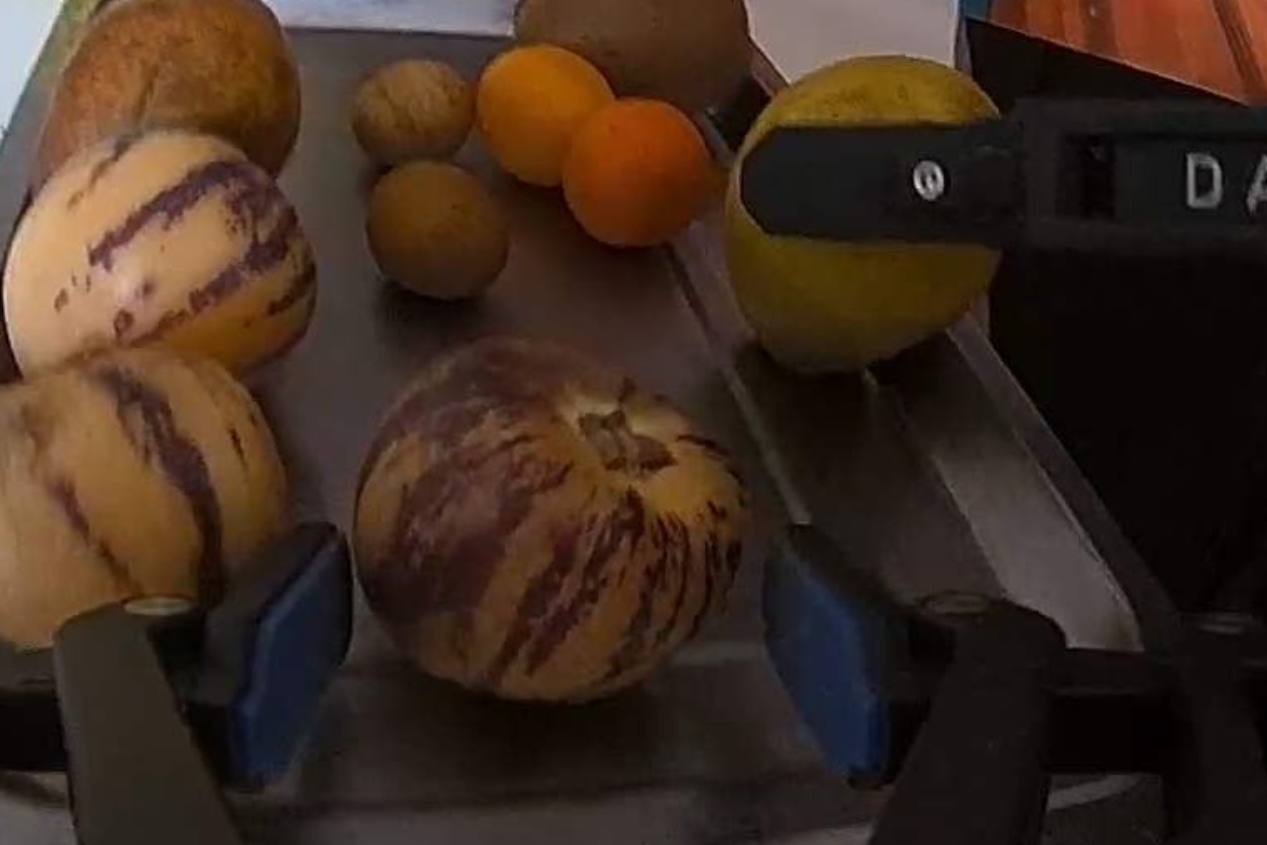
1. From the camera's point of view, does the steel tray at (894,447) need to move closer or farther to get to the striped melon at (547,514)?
closer
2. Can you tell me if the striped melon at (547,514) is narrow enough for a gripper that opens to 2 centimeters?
no
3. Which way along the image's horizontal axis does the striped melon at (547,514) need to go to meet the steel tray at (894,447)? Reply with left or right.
right
